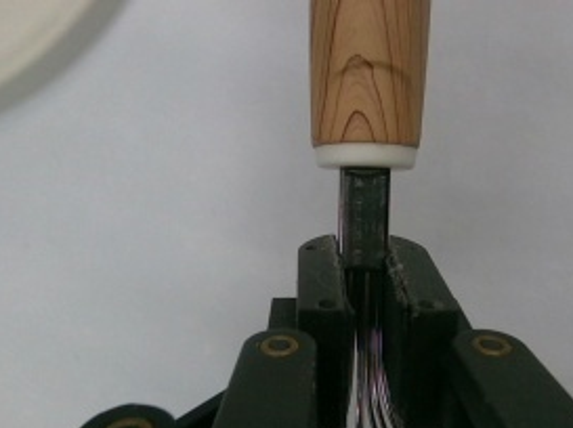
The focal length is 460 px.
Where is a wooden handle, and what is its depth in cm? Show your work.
Position in the image: (368, 32)
Edge pixels: (311, 73), (425, 73)
Span in pixels = 425 - 311 = 114 px
True span: about 2.1 cm
Distance from the camera = focal length * true span / span in pixels = 460 * 2.1 / 114 = 8.5 cm
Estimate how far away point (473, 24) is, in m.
0.148
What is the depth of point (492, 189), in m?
0.140
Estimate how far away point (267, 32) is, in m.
0.163
